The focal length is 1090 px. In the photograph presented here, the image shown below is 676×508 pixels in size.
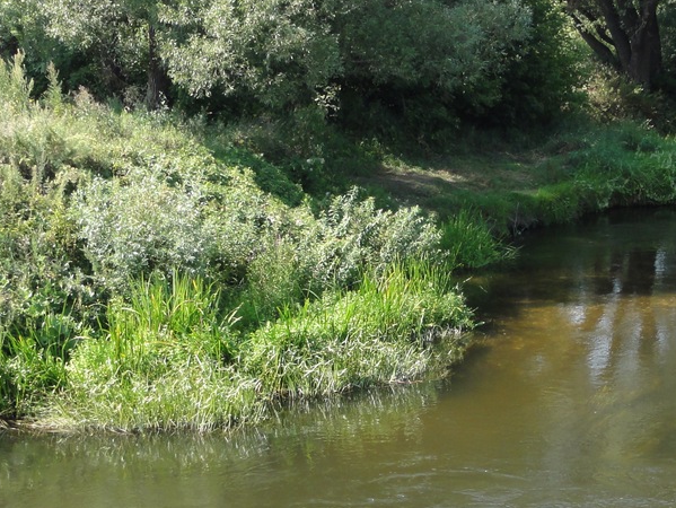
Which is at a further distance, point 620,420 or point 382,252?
point 382,252

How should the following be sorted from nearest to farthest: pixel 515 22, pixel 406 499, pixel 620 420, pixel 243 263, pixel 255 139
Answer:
pixel 406 499 < pixel 620 420 < pixel 243 263 < pixel 255 139 < pixel 515 22

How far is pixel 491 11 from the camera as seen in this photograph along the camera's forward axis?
22.8 meters

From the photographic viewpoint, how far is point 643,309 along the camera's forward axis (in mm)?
15821

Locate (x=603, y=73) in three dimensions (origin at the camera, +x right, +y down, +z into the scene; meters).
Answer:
(7.76, -5.26, 31.69)

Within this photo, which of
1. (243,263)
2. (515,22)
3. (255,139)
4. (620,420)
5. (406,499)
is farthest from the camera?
(515,22)

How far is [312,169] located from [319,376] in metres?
7.63

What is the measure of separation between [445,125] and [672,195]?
5.67m

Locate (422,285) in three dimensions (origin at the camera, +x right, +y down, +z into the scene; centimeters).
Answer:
(115, 42, 1469)

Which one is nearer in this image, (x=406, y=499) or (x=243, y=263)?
(x=406, y=499)

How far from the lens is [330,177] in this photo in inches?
797

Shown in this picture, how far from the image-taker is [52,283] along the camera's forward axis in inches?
506

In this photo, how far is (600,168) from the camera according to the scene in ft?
83.9

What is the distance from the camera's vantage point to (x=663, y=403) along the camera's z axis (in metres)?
11.6

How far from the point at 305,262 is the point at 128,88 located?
7729mm

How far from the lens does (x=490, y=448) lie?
1038 cm

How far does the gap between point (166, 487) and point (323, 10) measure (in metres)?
11.3

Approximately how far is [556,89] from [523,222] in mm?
7165

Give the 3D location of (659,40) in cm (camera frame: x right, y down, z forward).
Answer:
(983, -654, 3305)

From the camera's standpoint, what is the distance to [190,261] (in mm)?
13293

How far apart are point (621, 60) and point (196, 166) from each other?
20652 millimetres

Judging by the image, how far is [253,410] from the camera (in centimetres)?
1158
